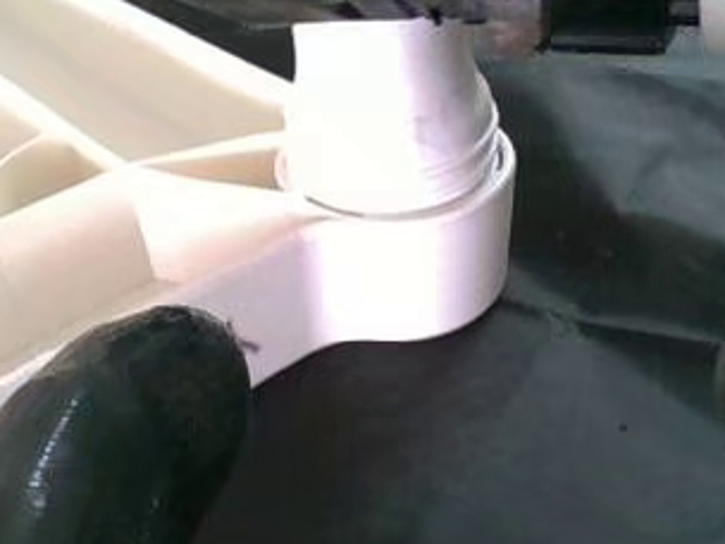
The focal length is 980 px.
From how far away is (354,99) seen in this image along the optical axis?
20.0cm

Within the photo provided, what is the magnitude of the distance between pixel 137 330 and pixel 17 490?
0.083 ft

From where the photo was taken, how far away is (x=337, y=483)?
206mm

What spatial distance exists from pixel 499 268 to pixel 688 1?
0.088 meters

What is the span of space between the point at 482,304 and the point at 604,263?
39 millimetres

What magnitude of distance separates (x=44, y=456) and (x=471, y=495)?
142 millimetres

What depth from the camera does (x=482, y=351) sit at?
23.4 centimetres

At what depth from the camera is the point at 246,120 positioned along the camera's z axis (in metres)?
0.270

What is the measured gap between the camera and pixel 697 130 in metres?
0.306

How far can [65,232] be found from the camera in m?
0.221

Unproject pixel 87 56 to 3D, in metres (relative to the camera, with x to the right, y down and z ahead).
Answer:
(-0.092, -0.072, 0.332)

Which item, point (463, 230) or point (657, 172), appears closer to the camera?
point (463, 230)

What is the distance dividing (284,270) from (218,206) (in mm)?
21

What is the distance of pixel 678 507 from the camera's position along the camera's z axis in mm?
190

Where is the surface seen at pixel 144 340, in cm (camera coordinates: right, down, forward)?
(-2.0, 0.6, 8.8)

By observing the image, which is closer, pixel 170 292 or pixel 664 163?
pixel 170 292

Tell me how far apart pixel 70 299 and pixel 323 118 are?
7.1cm

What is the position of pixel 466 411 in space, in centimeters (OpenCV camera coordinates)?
(2.4, 3.2, 21.9)

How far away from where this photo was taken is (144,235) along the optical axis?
233 mm

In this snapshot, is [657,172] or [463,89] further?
[657,172]

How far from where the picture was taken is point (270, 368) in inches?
8.97
